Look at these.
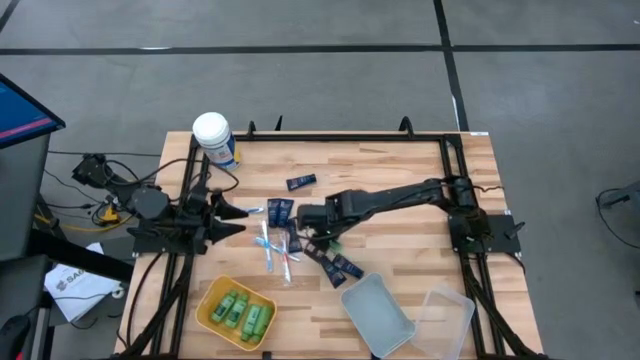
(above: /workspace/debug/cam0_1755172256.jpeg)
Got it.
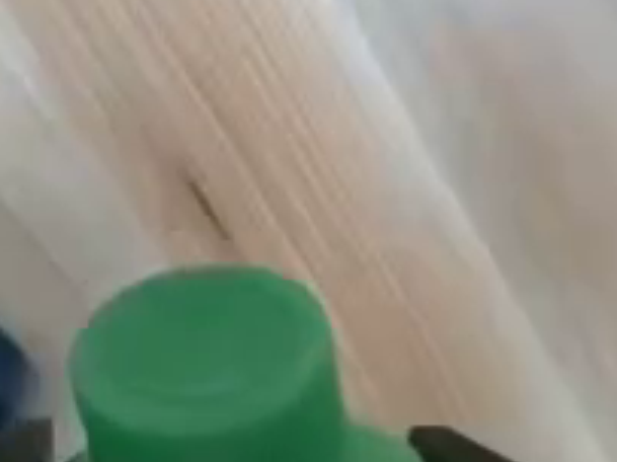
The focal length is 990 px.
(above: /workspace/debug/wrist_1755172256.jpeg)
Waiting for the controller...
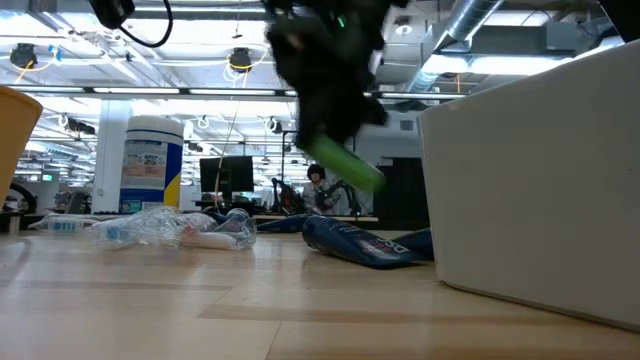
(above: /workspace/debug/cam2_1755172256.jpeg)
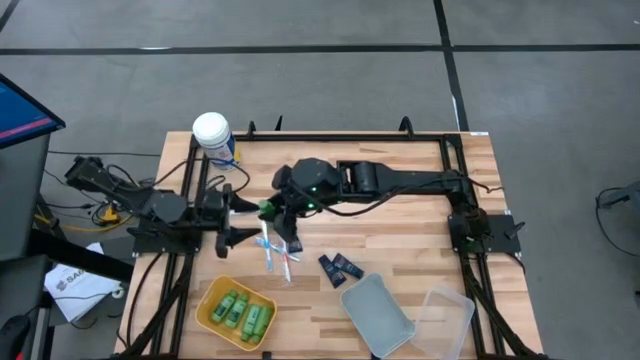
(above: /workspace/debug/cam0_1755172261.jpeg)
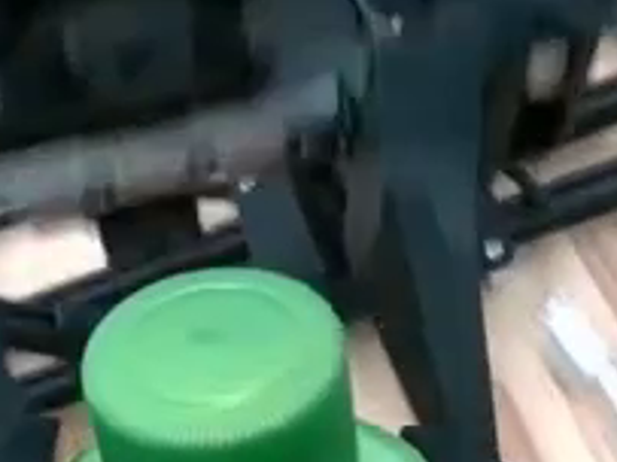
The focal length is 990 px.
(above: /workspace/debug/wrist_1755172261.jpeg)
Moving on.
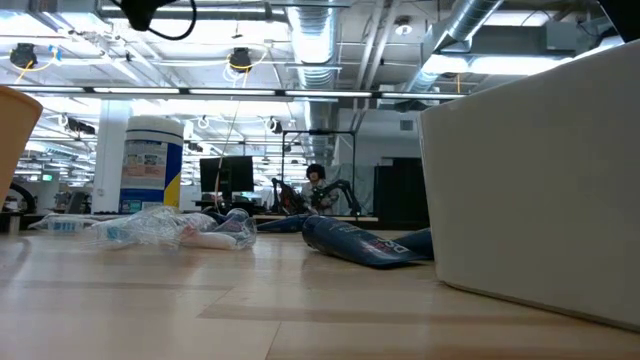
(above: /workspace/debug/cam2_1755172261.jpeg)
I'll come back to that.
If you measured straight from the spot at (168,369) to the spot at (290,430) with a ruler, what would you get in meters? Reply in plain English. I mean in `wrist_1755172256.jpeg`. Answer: Around 0.011 m.
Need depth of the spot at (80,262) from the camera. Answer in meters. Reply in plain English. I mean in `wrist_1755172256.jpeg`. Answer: The spot at (80,262) sits about 0.157 m away.
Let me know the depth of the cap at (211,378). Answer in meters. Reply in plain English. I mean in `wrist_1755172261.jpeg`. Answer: 0.077 m.
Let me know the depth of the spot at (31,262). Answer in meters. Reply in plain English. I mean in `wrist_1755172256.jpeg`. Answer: I'd estimate 0.157 m.
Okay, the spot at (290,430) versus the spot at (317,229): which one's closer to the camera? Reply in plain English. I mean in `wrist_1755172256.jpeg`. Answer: The spot at (290,430) is closer.
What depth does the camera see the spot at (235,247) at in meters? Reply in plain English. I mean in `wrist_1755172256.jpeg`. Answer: I'd estimate 0.158 m.
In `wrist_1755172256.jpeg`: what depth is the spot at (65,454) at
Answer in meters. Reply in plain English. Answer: I'd say 0.161 m.
